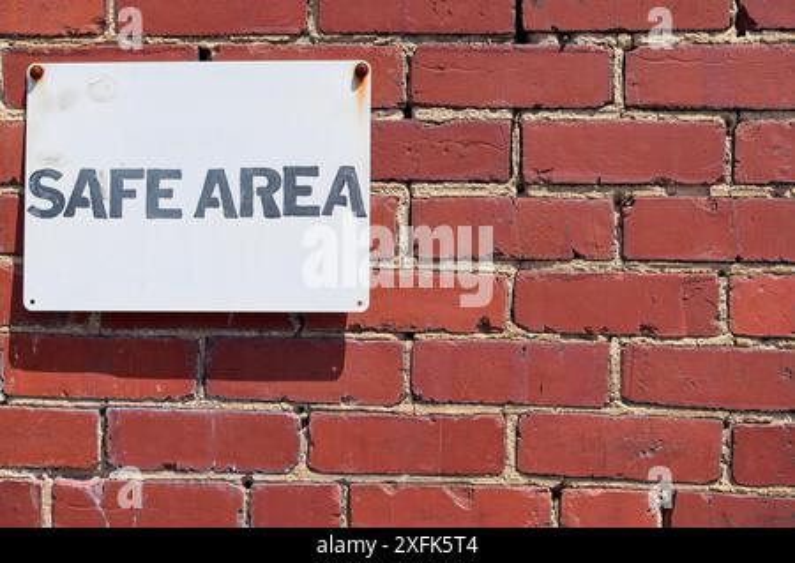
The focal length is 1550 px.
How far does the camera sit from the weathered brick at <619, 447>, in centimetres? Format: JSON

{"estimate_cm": 156.4}

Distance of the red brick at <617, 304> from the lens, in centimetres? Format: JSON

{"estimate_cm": 156.0}

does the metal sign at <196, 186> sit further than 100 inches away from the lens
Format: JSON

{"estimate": false}

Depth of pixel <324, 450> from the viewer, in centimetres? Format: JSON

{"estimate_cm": 158.9}

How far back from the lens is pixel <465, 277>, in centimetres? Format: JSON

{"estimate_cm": 157.4}

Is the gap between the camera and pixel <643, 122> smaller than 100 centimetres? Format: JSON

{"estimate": false}

